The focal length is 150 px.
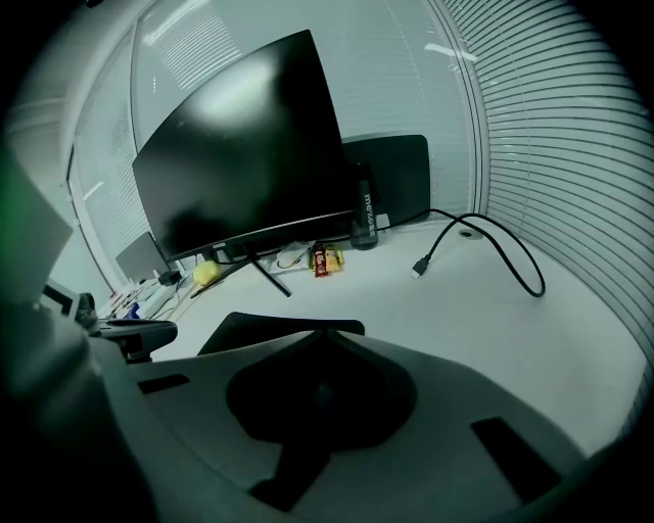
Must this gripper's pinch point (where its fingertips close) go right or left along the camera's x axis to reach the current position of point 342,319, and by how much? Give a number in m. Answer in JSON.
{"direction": "right", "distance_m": 0.028}

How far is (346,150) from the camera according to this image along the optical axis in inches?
12.56

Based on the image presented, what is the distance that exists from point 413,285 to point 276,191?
27.9cm

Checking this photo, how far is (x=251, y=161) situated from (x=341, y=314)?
0.289 metres

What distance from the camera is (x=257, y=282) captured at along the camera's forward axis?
0.342 m

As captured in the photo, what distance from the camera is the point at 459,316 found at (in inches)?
6.55

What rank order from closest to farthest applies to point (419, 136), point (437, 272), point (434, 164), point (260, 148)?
point (260, 148), point (437, 272), point (419, 136), point (434, 164)

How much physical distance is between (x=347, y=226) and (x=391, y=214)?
140 millimetres

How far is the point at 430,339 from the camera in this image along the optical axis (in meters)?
0.156

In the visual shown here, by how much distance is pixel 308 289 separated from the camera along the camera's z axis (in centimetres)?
28.6

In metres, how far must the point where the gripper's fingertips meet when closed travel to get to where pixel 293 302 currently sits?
0.168

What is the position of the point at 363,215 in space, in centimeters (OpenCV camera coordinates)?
(7.6, -9.6, 32.3)

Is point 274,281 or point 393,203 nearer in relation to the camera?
point 274,281

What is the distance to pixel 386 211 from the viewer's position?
394 mm

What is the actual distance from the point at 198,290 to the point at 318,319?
0.371 metres

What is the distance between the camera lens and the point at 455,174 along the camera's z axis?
1.168 ft

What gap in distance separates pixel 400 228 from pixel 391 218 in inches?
1.73

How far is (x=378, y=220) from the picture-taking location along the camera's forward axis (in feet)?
1.311

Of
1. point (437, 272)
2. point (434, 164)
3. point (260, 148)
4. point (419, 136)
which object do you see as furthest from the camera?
point (434, 164)

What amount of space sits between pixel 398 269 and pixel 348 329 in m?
0.154

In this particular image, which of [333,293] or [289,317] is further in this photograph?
[333,293]

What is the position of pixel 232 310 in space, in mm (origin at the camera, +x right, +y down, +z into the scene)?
(-195, 104, 276)

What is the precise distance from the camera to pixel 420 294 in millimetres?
216

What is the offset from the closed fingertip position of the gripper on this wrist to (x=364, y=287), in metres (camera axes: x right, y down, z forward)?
(0.069, -0.004, 0.153)

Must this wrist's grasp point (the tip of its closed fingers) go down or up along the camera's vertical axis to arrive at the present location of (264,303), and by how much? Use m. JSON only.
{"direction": "down", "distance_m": 0.033}

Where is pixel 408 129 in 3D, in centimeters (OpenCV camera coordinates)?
(21.5, -35.1, 31.4)

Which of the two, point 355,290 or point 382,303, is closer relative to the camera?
point 382,303
